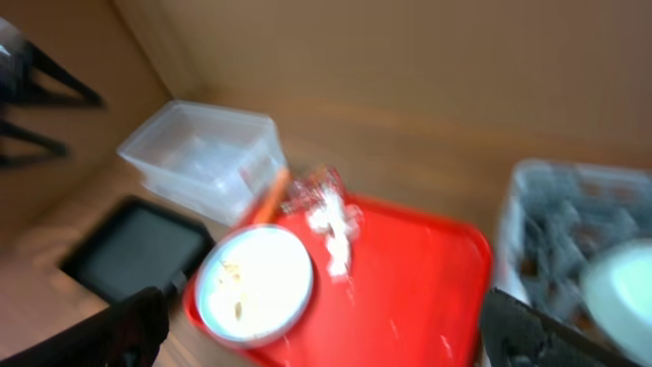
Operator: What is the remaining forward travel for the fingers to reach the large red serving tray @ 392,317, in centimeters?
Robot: About 25.7 cm, forward only.
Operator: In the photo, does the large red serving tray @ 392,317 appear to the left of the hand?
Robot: No.
